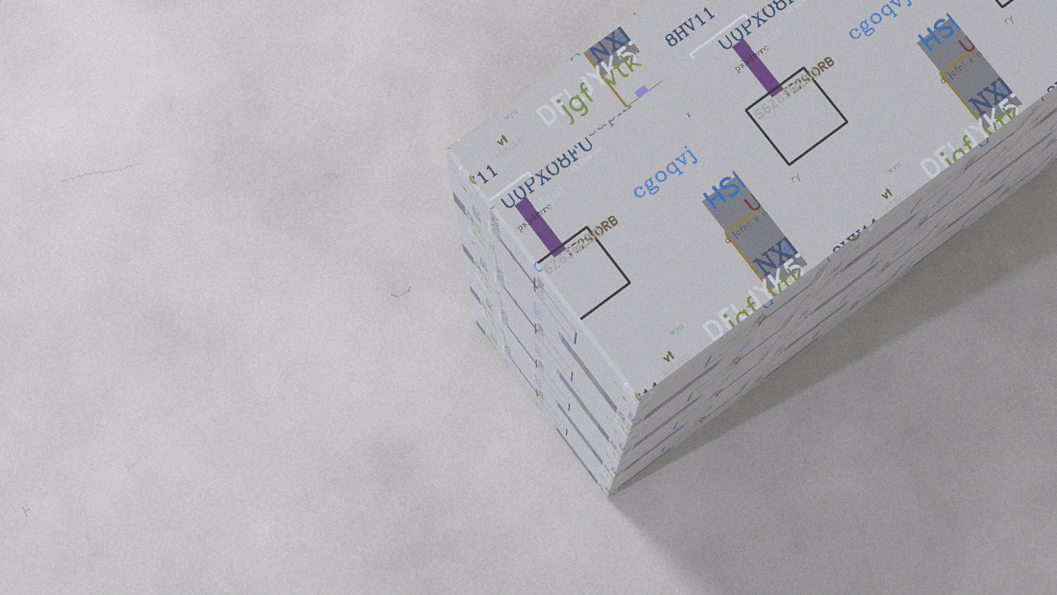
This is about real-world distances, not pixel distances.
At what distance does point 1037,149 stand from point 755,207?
0.457 feet

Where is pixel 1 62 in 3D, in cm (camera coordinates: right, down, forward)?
(-15.0, -6.7, 60.5)

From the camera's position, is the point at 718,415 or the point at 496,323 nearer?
the point at 496,323

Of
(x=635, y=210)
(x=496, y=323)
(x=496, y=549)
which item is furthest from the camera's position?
(x=496, y=549)

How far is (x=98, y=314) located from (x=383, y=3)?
0.120 m

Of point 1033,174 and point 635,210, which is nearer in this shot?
point 635,210

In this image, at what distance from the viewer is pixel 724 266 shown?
39.0 cm

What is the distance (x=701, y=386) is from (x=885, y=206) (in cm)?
7.4

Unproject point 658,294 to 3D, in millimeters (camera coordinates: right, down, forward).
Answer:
(24, -1, 389)

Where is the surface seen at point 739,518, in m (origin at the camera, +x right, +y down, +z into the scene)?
(0.058, 0.060, 0.580)

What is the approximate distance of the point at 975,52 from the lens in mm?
397

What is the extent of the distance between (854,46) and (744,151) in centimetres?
2.9

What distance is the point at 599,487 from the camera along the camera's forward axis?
22.71 inches

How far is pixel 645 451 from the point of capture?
0.513 metres

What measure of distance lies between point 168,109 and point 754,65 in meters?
0.251

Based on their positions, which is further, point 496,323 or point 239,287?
point 239,287

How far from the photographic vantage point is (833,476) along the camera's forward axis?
0.582 metres

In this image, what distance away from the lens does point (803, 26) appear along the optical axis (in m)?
0.398

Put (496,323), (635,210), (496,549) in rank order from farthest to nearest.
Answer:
(496,549) → (496,323) → (635,210)

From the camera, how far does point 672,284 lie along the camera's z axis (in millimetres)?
389

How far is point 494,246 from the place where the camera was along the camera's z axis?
0.427 meters

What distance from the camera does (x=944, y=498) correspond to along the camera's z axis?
580 mm

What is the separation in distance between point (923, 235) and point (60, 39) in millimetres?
257
